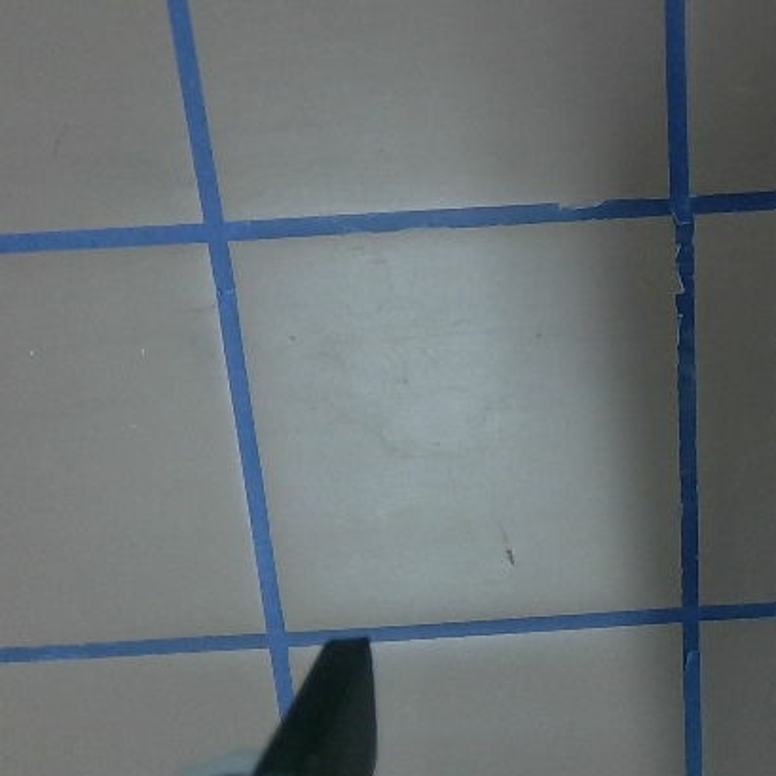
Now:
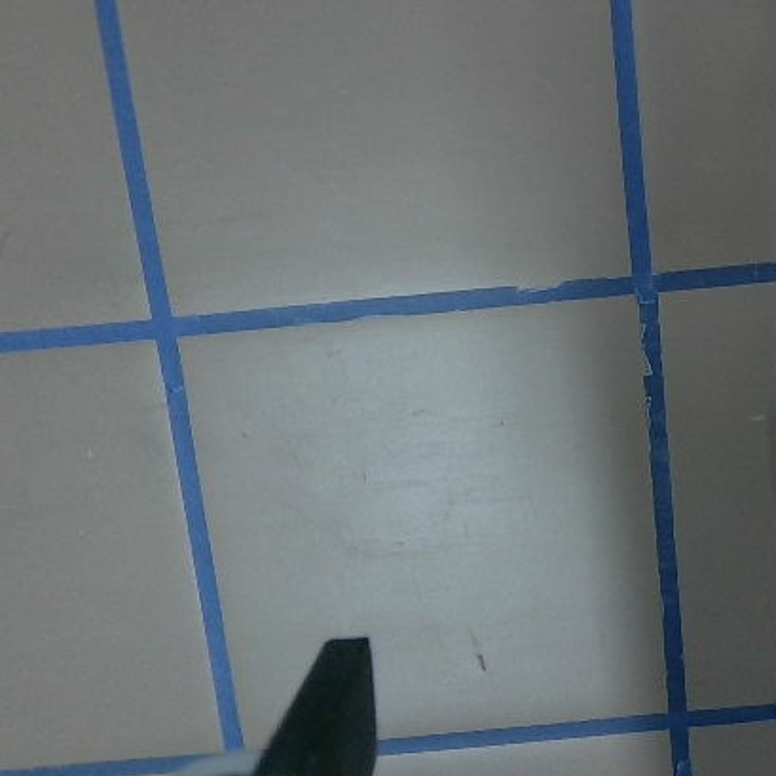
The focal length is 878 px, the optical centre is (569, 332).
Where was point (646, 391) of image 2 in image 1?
[677, 309]
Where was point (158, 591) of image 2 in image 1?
[206, 483]
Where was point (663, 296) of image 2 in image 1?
[698, 218]
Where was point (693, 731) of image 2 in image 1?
[703, 624]
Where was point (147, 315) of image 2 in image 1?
[199, 219]
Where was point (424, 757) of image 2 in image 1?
[453, 642]
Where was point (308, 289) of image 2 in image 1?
[357, 199]
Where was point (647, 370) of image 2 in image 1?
[680, 289]
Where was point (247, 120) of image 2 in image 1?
[301, 29]
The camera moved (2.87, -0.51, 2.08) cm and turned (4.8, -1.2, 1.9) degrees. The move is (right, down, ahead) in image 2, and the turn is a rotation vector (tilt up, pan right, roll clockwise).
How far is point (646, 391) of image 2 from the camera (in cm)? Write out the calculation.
Same point in image 1: (677, 309)
Lens distortion: small
Without the rotation = (677, 309) rotated by (-4.8, 1.2, -1.9) degrees = (696, 379)
Disparity in x = 696 - 646 = 50 px
Pixels from centre = 696 - 569 = 127 px
Depth = (focal length × move right - pixels from centre × move ahead) / disparity = (878 × 2.87 - 127 × 2.08) / 50 = (2519.86 - 264.16) / 50 = 2255.7 / 50 = 45.1 cm
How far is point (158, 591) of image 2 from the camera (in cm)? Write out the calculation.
Same point in image 1: (206, 483)
Lens distortion: small
Without the rotation = (206, 483) rotated by (-4.8, 1.2, -1.9) degrees = (227, 570)
Disparity in x = 227 - 158 = 69 px
Pixels from centre = 227 - 569 = -342 px
Depth = (focal length × move right - pixels from centre × move ahead) / disparity = (878 × 2.87 - (-342) × 2.08) / 69 = (2519.86 - (-711.36)) / 69 = 3231.22 / 69 = 46.8 cm
